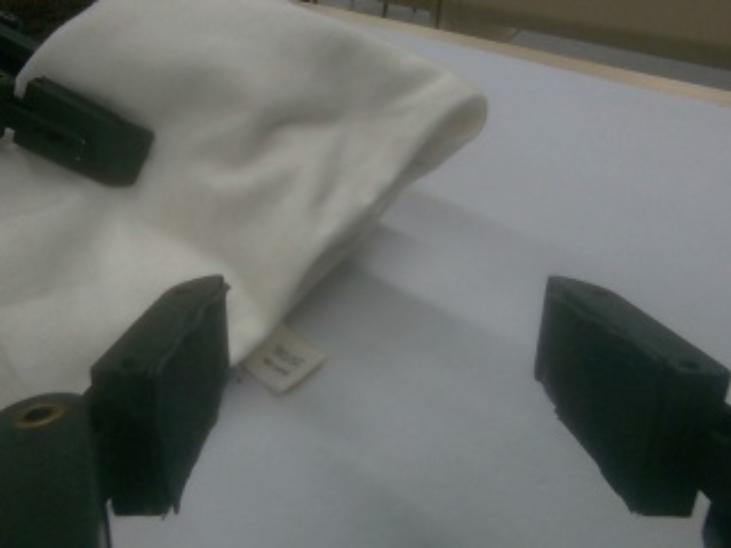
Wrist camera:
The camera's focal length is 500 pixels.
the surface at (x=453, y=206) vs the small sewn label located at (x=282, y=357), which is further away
The surface at (x=453, y=206)

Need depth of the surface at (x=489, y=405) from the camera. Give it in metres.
Approx. 0.17 m

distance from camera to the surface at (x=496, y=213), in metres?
Approx. 0.26 m

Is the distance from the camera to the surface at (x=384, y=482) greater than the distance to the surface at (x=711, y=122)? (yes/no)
No

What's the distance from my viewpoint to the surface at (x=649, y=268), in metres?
Approx. 0.23 m

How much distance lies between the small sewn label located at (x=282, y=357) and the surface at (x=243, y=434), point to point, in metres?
Approx. 0.03 m

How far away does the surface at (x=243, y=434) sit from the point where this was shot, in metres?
Approx. 0.16 m

